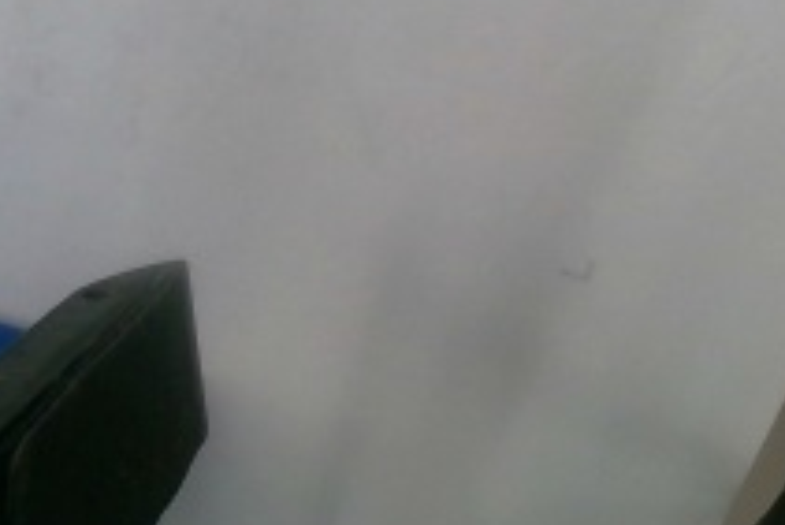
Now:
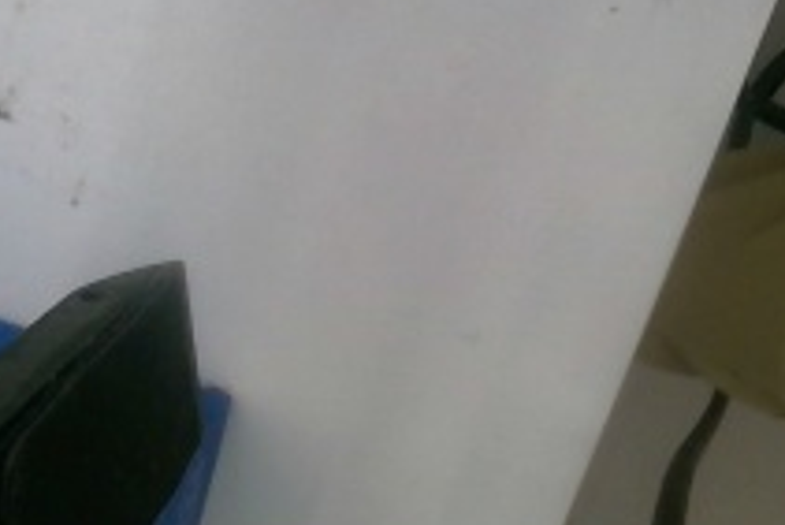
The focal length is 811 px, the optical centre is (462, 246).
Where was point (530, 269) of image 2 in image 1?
[681, 161]
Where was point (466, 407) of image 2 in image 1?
[568, 383]
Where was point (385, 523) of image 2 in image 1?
out of view
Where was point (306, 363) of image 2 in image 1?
[310, 319]
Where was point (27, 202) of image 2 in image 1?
out of view
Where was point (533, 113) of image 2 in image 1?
out of view
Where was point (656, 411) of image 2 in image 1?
hidden
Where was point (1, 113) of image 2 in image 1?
out of view
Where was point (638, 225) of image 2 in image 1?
out of view
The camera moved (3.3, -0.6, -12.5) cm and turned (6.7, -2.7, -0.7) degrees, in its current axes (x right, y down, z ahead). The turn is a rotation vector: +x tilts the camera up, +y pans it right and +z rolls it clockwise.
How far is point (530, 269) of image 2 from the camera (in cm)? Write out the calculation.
In image 1: (681, 161)
Lens distortion: small
With the camera's turn undone = (681, 161) rotated by (-6.7, 2.7, 0.7) degrees = (722, 259)
Disparity in x = 722 − 530 = 192 px
Pixels from centre = 722 − 462 = 260 px
Depth = (focal length × move right − pixels from centre × move ahead) ÷ disparity = (811 × 3.3 − 260 × (-12.5)) ÷ 192 = (2676.3 − (-3250)) ÷ 192 = 5926.3 ÷ 192 = 30.9 cm
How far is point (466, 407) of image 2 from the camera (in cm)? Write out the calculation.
In image 1: (568, 383)
Lens distortion: small
With the camera's turn undone = (568, 383) rotated by (-6.7, 2.7, 0.7) degrees = (608, 486)
Disparity in x = 608 − 466 = 142 px
Pixels from centre = 608 − 462 = 146 px
Depth = (focal length × move right − pixels from centre × move ahead) ÷ disparity = (811 × 3.3 − 146 × (-12.5)) ÷ 142 = (2676.3 − (-1825)) ÷ 142 = 4501.3 ÷ 142 = 31.7 cm
